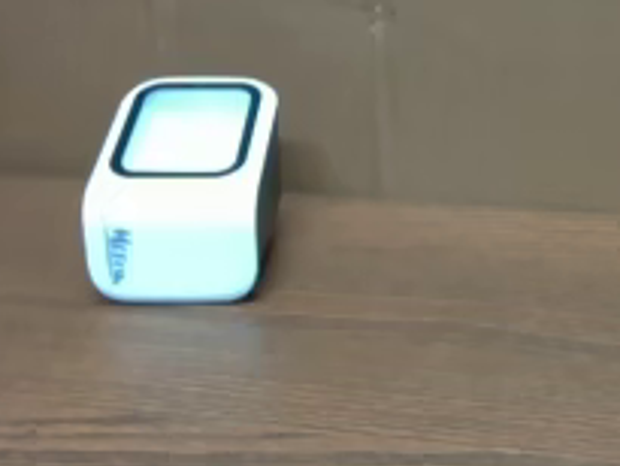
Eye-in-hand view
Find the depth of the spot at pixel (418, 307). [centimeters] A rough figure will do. Roughly 53 centimeters from the viewpoint.
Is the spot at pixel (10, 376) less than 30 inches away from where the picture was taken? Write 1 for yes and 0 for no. 1
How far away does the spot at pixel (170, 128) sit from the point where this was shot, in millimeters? Around 571 millimeters.
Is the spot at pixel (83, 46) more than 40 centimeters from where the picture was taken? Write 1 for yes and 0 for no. 1
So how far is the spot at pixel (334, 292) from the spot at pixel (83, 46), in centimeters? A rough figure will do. It's about 27 centimeters.
